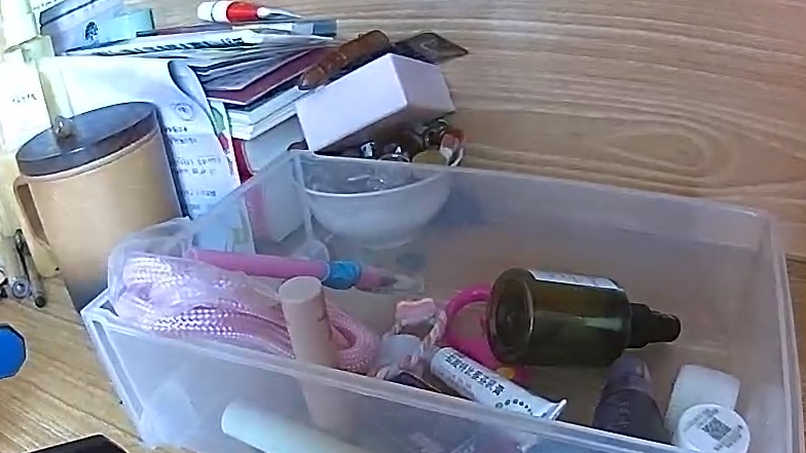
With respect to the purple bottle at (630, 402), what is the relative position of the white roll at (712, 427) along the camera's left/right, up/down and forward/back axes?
0.022 metres to the right, 0.006 metres down, 0.026 metres back.

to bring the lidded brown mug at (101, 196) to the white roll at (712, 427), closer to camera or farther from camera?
Closer.

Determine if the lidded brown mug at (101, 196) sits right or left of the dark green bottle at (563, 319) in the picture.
Left.

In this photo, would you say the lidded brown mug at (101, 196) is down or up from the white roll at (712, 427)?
Up.

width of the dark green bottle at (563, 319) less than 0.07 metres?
Yep.

